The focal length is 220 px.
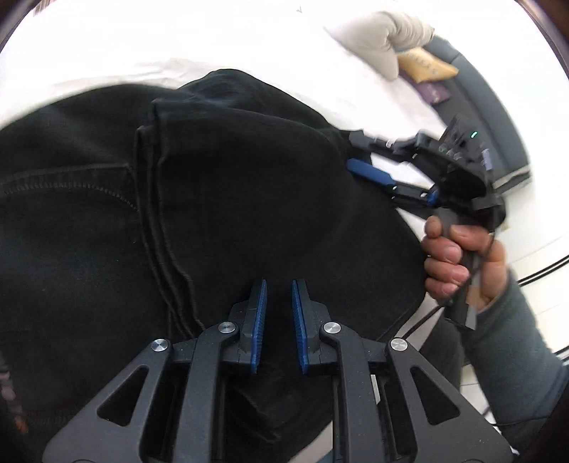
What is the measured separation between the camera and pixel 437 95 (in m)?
0.985

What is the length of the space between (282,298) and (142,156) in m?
0.113

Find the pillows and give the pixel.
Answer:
(384,38)

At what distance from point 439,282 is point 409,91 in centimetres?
135.0

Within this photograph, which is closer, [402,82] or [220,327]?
[220,327]

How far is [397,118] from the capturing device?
665mm

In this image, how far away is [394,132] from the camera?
548mm

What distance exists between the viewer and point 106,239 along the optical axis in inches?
3.80

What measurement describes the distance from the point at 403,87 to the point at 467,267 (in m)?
1.315

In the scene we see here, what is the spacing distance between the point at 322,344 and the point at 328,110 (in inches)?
15.00

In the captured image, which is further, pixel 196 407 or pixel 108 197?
pixel 108 197

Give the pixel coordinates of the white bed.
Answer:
(160,42)

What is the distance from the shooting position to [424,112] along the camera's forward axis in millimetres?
977

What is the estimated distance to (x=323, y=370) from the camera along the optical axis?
0.202ft

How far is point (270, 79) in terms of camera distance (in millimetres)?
291

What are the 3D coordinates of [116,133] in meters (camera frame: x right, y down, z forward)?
(-0.103, -0.061, 0.100)

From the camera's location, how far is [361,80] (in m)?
0.617

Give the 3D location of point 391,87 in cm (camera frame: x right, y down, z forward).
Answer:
(62.1, -79.4, 92.8)

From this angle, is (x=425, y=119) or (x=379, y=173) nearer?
(x=379, y=173)
